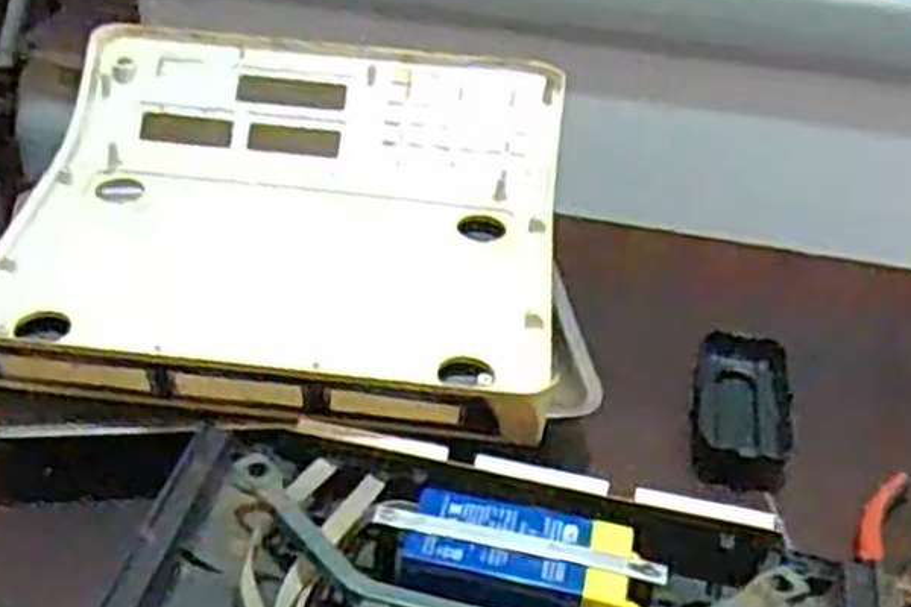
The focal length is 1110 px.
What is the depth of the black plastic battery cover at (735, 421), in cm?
65.5
